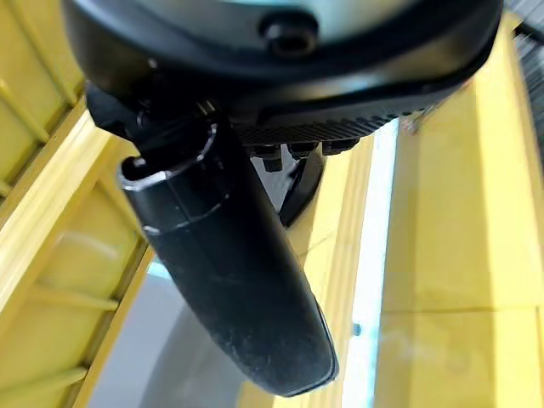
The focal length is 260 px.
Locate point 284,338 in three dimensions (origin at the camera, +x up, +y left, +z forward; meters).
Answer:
(-0.033, -0.004, 0.065)

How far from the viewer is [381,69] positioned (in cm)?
4.7

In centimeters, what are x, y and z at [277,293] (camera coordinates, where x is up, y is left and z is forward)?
(-1.9, -0.2, 6.0)

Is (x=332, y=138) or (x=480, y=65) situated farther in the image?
(x=332, y=138)

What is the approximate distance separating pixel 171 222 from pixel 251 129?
30 mm

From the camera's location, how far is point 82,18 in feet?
0.14

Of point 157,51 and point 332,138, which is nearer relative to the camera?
point 157,51

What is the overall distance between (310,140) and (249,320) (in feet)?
0.17

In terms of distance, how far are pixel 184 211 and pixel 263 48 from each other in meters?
0.03

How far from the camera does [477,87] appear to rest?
2.334 ft

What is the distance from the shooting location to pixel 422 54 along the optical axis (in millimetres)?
46

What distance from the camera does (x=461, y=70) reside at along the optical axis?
0.168 ft

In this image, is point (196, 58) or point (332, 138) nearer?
point (196, 58)

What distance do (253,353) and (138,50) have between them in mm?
70

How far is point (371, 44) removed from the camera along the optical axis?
0.04 m

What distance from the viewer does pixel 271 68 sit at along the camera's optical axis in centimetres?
4.6

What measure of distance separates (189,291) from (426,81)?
6.6 cm

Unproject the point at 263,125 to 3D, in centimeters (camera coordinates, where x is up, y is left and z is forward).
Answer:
(2.0, 0.2, 6.0)

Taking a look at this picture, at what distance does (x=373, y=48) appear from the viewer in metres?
0.04

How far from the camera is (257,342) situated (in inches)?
2.54
